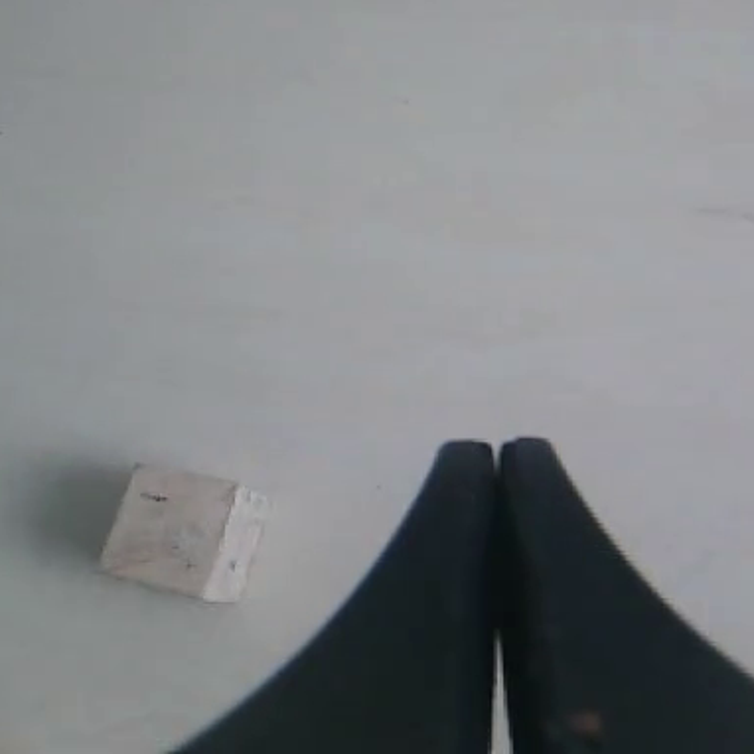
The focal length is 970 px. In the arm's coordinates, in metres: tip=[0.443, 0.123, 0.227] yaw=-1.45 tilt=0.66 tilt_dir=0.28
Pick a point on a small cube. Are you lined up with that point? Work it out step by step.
Small cube: at (186, 527)
Going straight down, the gripper lands at: (552, 535)
Offset right in the image ≈ -0.125 m
Offset up in the image ≈ 0.001 m
Image right, in the arm's axes = (cos(yaw), sin(yaw)) = (cos(-1.45), sin(-1.45)) = (0.121, -0.993)
Image up, in the arm's axes = (-sin(yaw), cos(yaw)) = (0.993, 0.121)
Move = offset right · image right + offset up · image up = -0.125 · (0.121, -0.993) + 0.001 · (0.993, 0.121) = (-0.014, 0.124) m
Goal = tip + move = (0.443, 0.123) + (-0.014, 0.124) = (0.429, 0.247) m
Length of the move = √((-0.014)² + 0.124²) = 0.125 m
Lined up (within 0.02 m)? 0.125 ≥ 0.02, so no
